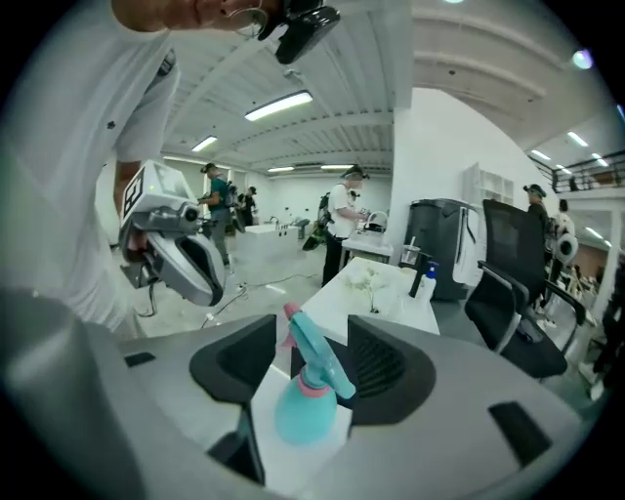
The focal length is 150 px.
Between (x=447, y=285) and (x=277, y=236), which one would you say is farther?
(x=277, y=236)

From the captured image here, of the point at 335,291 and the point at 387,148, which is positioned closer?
the point at 335,291

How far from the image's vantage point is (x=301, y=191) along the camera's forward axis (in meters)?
5.059

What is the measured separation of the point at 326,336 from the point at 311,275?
210.8cm

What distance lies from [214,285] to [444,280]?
5.947 feet

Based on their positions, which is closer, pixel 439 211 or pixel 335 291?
pixel 335 291

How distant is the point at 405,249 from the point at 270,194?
5.459 metres

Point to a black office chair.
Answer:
(509, 286)

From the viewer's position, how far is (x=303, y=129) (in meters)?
2.547

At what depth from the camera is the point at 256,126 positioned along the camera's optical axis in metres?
2.635

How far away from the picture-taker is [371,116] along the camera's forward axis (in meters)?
1.904

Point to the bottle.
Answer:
(305, 402)

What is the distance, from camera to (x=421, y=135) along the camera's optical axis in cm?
149.8

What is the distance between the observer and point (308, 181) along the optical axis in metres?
4.936

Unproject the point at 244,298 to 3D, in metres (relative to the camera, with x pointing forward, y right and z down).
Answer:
(1.644, -0.812, 0.618)

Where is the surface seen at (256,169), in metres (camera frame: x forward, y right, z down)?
(5.262, -2.198, -3.070)

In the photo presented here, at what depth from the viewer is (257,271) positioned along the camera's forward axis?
237.4 cm

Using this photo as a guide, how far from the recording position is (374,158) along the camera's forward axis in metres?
3.689

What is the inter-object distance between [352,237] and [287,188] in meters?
4.293
